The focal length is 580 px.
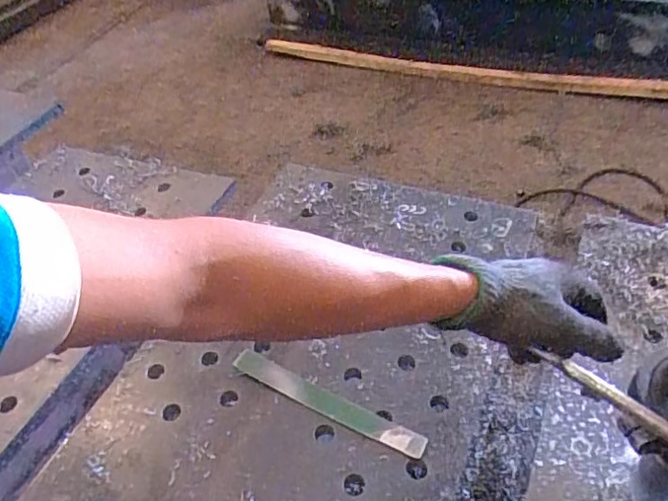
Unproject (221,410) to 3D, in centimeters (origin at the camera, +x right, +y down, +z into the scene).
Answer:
(-14.7, 21.0, 76.3)

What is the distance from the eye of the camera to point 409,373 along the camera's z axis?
783 mm

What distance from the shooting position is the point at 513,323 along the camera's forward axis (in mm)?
470

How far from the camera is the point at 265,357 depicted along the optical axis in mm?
812

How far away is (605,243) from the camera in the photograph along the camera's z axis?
3.017 ft

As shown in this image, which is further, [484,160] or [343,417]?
[484,160]

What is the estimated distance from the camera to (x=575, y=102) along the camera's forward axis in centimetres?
249.4

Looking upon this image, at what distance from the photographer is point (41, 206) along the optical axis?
11.34 inches

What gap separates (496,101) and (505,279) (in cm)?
223.8

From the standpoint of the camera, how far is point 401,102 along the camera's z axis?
2.565 metres

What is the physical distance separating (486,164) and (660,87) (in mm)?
757

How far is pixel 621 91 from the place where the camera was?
97.21 inches

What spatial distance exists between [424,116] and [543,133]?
51.2 cm

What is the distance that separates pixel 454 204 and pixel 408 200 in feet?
0.270

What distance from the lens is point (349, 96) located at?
2.849 m

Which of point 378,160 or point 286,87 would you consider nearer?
point 378,160

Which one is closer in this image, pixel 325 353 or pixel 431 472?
pixel 431 472

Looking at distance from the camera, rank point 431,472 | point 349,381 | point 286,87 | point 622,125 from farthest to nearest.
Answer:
point 286,87, point 622,125, point 349,381, point 431,472

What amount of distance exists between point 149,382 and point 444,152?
2.004m

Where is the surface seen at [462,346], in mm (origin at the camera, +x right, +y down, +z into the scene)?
(176, 132, 801)

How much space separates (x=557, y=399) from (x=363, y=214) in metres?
0.448

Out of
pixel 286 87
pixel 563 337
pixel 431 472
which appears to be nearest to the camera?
pixel 563 337

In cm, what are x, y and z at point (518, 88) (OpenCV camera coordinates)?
(81.7, -71.9, 258.1)
